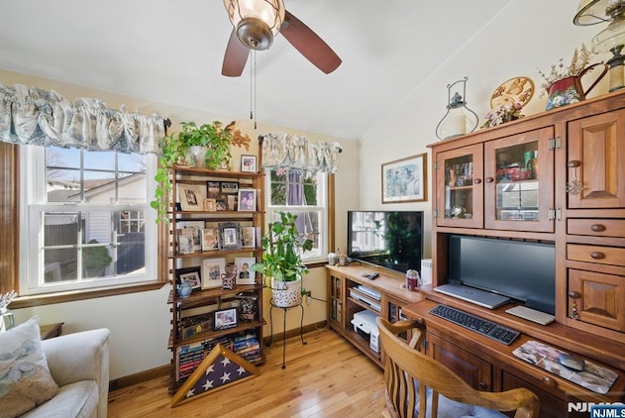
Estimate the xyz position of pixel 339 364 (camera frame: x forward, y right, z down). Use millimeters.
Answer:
(2066, 244, 1430)

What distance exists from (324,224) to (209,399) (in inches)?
74.9

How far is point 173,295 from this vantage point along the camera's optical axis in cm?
171

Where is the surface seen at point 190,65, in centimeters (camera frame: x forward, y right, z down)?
(169, -92, -108)

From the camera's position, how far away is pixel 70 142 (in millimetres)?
1555

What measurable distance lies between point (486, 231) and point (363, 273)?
1.18 m

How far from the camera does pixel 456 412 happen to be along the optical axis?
3.34 feet

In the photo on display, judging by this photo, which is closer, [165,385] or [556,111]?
[556,111]

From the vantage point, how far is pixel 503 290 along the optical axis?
1374mm

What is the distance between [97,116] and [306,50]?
5.24 feet

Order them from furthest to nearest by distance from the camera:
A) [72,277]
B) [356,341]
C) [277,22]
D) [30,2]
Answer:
[356,341], [72,277], [30,2], [277,22]

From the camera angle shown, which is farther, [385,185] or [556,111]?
[385,185]

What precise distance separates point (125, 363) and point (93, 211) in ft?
4.09

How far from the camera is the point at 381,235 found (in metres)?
2.24

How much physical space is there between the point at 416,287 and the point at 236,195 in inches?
69.0

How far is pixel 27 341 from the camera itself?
1.16 meters

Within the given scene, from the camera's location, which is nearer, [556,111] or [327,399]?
[556,111]

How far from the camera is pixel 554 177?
1.11 metres

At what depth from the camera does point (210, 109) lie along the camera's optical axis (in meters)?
2.10

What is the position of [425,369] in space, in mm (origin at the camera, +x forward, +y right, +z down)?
(762, 382, 546)

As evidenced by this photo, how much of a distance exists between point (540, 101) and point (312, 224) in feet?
7.05

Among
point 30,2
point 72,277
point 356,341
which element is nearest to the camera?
point 30,2

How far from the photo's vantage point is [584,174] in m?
1.02
